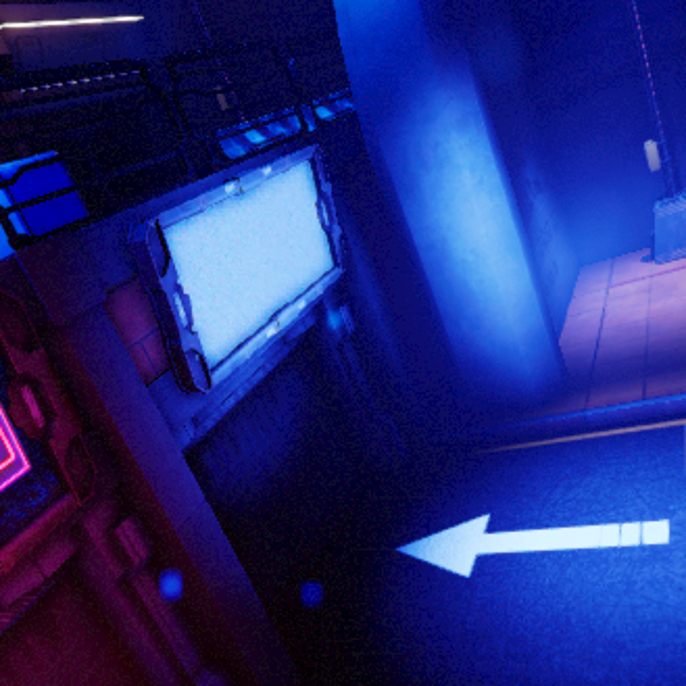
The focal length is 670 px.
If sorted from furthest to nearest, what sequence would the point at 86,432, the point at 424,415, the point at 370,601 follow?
the point at 424,415 → the point at 370,601 → the point at 86,432

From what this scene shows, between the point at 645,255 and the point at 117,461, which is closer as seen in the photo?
the point at 117,461

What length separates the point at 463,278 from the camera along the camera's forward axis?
379 inches

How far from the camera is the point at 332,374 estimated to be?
979 centimetres

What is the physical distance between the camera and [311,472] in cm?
897

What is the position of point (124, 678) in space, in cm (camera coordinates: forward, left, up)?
(548, 198, -304)

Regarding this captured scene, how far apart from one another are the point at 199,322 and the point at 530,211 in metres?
7.73

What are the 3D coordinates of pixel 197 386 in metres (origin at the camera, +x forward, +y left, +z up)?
(5.81, 1.32, -0.41)

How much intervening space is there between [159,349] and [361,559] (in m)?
3.89

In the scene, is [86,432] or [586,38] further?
[586,38]

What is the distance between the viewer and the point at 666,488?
24.5ft

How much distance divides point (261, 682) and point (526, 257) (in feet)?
21.6

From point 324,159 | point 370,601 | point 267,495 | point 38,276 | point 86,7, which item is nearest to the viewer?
point 38,276

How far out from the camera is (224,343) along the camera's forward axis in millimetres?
6417

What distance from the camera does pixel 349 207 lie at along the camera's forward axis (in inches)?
385

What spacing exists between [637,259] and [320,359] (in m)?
7.89

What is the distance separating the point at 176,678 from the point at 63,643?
1130 millimetres

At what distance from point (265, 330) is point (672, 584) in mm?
4489

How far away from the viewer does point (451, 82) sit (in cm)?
898

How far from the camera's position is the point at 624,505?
742 centimetres

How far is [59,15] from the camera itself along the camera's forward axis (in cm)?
1312

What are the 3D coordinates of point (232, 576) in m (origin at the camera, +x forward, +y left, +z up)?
(5.79, 1.02, -2.15)

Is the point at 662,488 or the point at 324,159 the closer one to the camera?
the point at 662,488
